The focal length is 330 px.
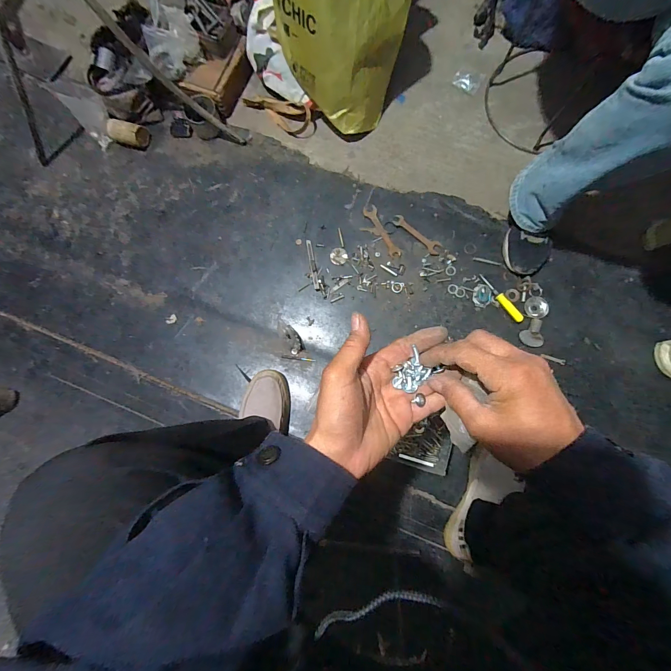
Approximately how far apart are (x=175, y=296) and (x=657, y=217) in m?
1.00

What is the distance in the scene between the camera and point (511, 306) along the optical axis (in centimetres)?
68.2

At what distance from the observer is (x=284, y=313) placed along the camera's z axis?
2.315 ft

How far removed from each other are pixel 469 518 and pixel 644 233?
26.37 inches

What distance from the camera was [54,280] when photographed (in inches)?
28.32

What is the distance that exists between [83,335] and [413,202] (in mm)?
787

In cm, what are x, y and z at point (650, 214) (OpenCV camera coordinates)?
(62.7, -24.1, 65.5)

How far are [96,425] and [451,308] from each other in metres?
0.77

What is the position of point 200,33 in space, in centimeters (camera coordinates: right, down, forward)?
(-27.8, -62.4, 67.9)

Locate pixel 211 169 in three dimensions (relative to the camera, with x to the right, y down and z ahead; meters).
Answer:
(-0.285, -0.383, 0.757)

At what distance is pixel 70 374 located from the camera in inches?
27.21

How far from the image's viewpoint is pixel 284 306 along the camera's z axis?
2.322ft

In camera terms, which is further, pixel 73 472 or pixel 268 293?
pixel 268 293

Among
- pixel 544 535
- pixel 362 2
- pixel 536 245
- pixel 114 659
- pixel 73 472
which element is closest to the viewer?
pixel 114 659

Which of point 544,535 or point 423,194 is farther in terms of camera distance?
point 423,194

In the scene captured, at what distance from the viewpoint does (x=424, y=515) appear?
2.081 feet

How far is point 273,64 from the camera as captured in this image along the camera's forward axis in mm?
712

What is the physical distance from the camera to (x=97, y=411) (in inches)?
26.85

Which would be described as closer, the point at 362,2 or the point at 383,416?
the point at 383,416

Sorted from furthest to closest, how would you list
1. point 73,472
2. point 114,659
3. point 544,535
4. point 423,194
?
1. point 423,194
2. point 544,535
3. point 73,472
4. point 114,659

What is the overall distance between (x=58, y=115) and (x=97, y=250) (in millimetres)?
391

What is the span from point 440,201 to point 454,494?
623 millimetres

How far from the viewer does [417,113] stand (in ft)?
2.51
